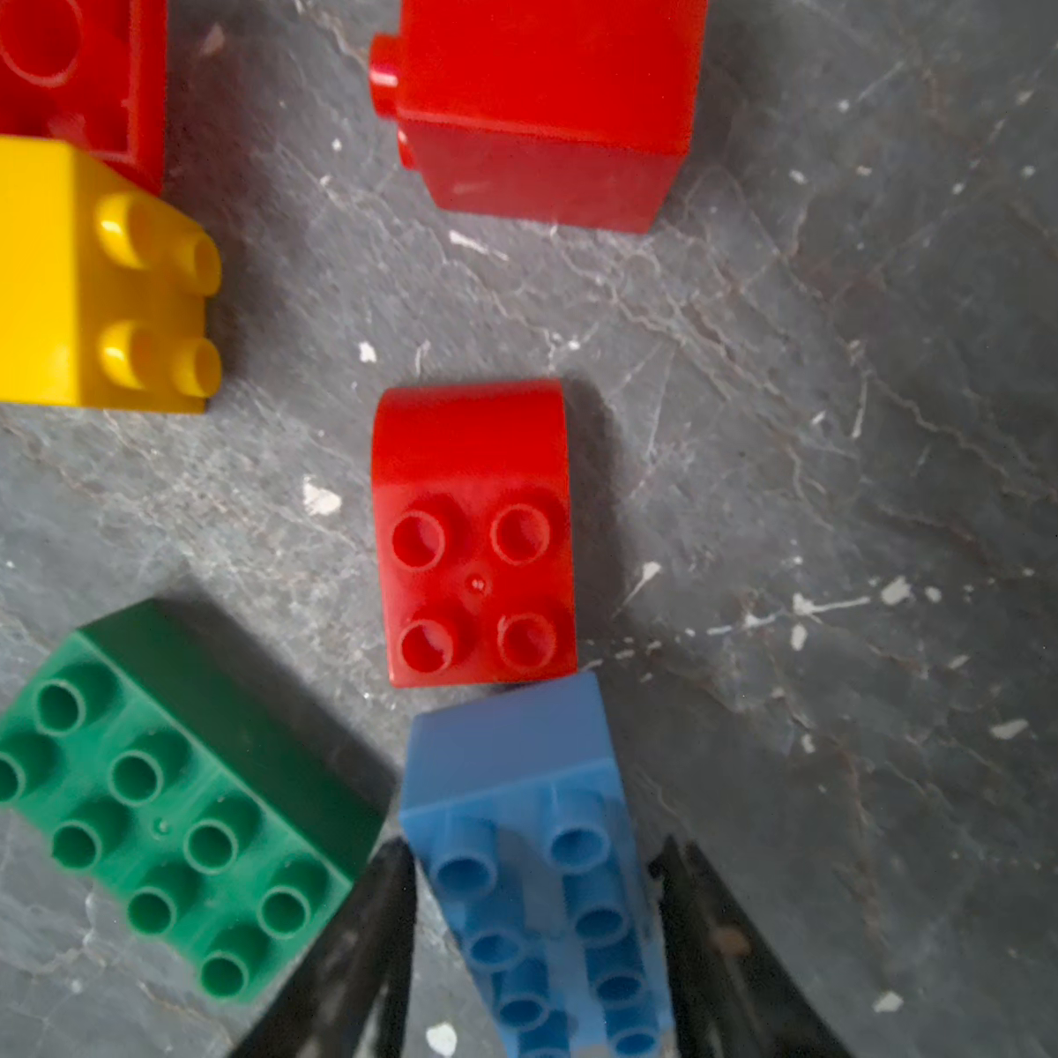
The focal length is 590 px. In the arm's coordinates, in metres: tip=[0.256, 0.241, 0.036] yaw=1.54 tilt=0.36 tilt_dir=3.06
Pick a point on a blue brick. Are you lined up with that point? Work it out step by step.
Blue brick: at (527, 853)
Where the gripper would land: (550, 868)
Offset right in the image ≈ -0.003 m
Offset up in the image ≈ 0.008 m
Image right, in the arm's axes = (cos(yaw), sin(yaw)) = (cos(1.54), sin(1.54)) = (0.031, 1.000)
Image up, in the arm's axes = (-sin(yaw), cos(yaw)) = (-1.000, 0.031)
Move = offset right × image right + offset up × image up = -0.003 × (0.031, 1.000) + 0.008 × (-1.000, 0.031) = (-0.008, -0.003) m
Goal = tip + move = (0.256, 0.241) + (-0.008, -0.003) = (0.248, 0.238) m
Distance to move = √((-0.008)² + (-0.003)²) = 0.009 m
Lined up (within 0.02 m)? 0.009 < 0.02, so yes
